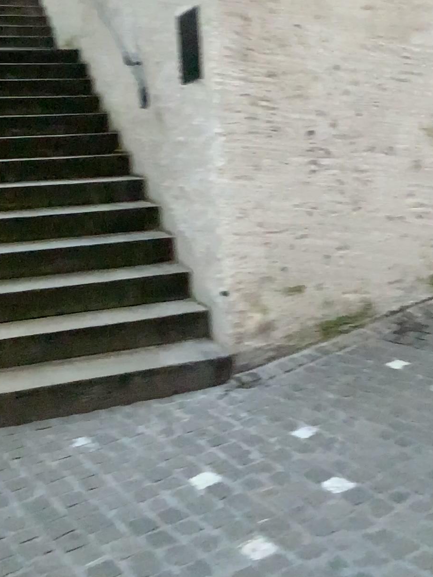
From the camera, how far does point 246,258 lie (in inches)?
151

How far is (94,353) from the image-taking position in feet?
12.6

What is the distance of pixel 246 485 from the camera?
282cm

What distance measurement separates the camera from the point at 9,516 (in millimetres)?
2695

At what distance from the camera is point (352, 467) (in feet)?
9.46

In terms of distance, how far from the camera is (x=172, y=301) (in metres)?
4.29

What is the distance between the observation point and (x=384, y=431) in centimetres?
314

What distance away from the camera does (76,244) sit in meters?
4.61

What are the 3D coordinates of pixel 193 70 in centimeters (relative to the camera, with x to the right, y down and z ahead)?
(-13, -121, 410)

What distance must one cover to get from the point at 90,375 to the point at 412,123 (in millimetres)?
2435

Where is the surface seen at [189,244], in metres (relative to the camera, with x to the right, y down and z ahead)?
(-0.16, -0.27, 4.48)

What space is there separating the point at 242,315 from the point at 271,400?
50cm

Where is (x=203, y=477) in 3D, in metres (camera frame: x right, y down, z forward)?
(-0.05, 0.70, 2.89)

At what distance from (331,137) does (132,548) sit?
98.6 inches

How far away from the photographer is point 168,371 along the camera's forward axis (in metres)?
3.81

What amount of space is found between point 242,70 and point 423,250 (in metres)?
1.67
